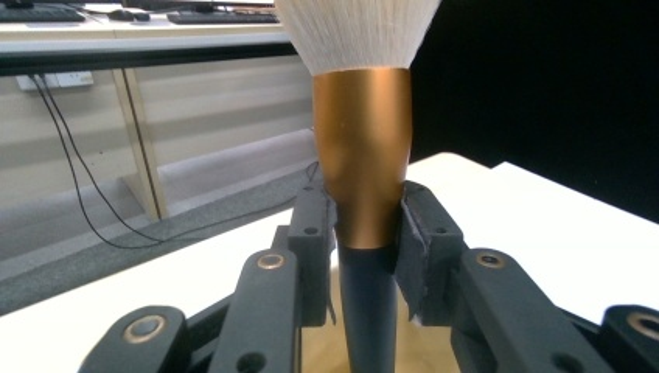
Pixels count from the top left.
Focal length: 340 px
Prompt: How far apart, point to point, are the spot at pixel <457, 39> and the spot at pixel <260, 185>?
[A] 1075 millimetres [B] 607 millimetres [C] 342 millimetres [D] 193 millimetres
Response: [A] 1075 millimetres

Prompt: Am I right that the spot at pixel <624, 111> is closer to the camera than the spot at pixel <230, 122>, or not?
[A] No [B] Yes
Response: [B] Yes

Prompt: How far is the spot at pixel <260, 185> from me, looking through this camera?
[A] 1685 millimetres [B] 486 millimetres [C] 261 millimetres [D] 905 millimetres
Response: [A] 1685 millimetres

